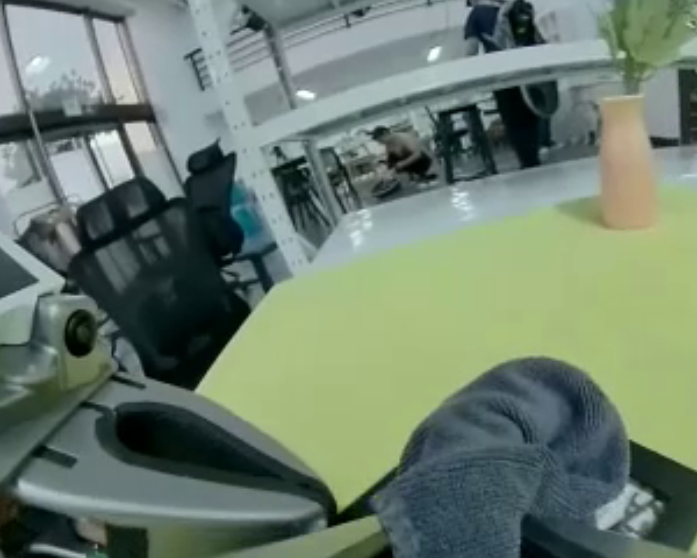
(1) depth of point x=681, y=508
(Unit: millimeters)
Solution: Close to 62 mm.
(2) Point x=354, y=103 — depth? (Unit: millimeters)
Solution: Roughly 817 mm.
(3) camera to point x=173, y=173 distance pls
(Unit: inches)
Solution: Point x=173, y=173 sits about 251.6 in away.
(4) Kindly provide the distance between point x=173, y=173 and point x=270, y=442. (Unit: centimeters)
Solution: ~723.7 cm
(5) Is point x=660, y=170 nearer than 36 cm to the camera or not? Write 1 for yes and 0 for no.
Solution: 0
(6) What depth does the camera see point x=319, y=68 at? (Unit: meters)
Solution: Roughly 6.292 m from the viewpoint.
